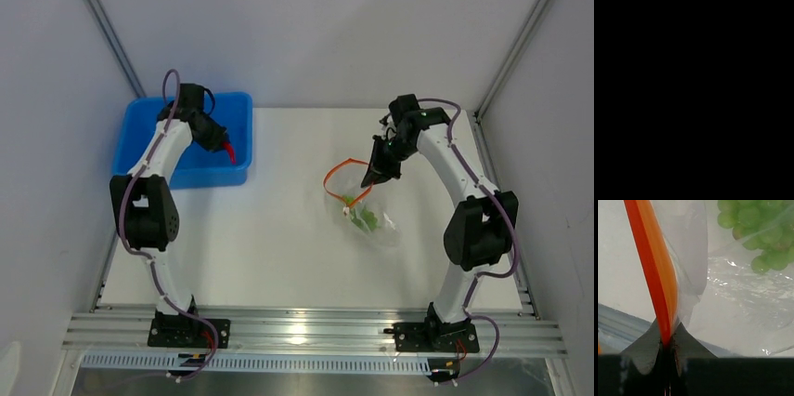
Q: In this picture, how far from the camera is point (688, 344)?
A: 0.092 meters.
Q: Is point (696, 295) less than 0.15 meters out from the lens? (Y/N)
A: N.
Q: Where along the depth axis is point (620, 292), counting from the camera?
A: 0.474 meters.
